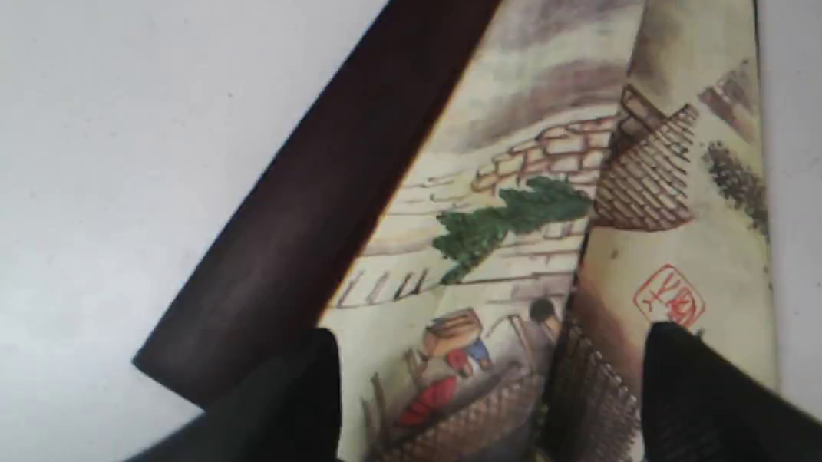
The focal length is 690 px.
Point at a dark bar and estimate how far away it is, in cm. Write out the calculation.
Pixel: (254, 296)
Edge pixels: (285, 143), (382, 210)
Apparent size = √((382 − 285)² + (210 − 143)²) = 118 px
True size ≈ 2.8 cm
Depth = focal length × true size / apparent size = 690 × 2.8 / 118 = 16.4 cm
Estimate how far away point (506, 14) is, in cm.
17.9
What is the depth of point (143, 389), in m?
0.147
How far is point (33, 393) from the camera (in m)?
0.144
